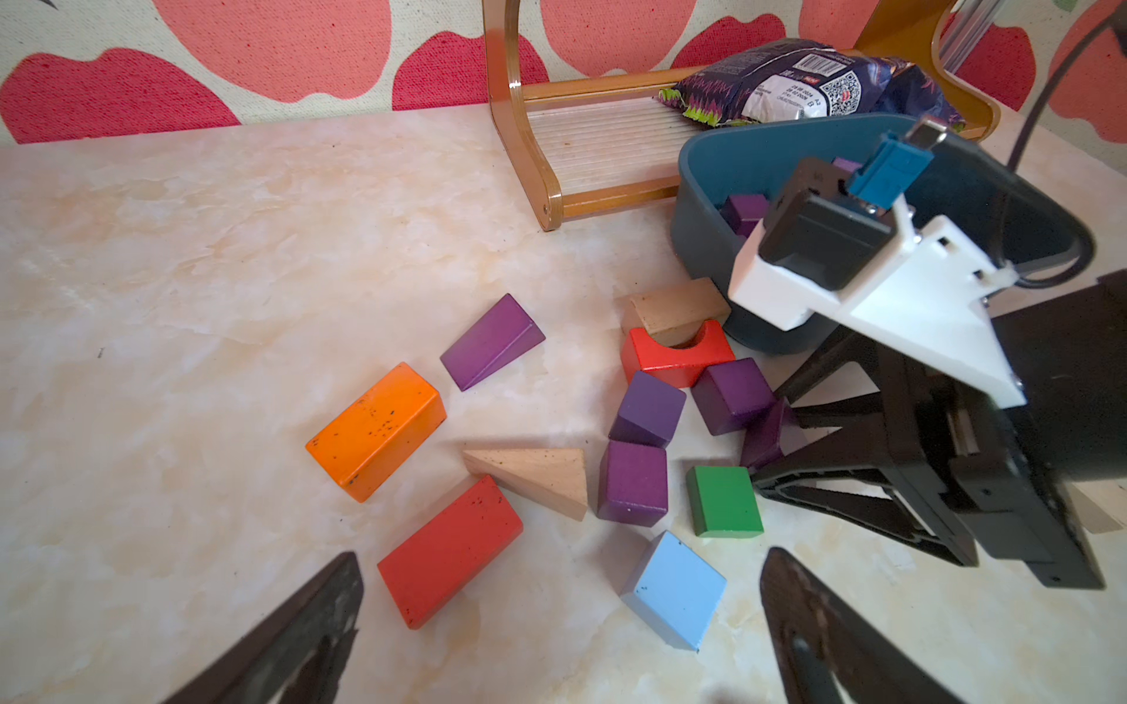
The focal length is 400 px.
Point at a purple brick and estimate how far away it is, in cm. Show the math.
Pixel: (769, 433)
Endpoints: (743, 448), (797, 420)
Span in the image = sqrt((797 - 743)^2 + (448 - 420)^2) = 61 px
Physical span ≈ 3.2 cm
Depth = focal length * physical span / span in the image = 400 * 3.2 / 61 = 21.0 cm
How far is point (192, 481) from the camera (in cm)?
20.2
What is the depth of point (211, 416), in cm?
22.1
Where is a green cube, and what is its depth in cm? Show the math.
Pixel: (725, 501)
Endpoints: (690, 507), (755, 497)
Span in the image = sqrt((755 - 690)^2 + (507 - 497)^2) = 66 px
Physical span ≈ 3.2 cm
Depth = focal length * physical span / span in the image = 400 * 3.2 / 66 = 19.4 cm
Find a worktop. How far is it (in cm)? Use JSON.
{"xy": [184, 274], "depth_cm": 27.4}
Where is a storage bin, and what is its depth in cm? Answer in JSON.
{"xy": [695, 244], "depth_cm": 27.3}
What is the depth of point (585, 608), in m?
0.183
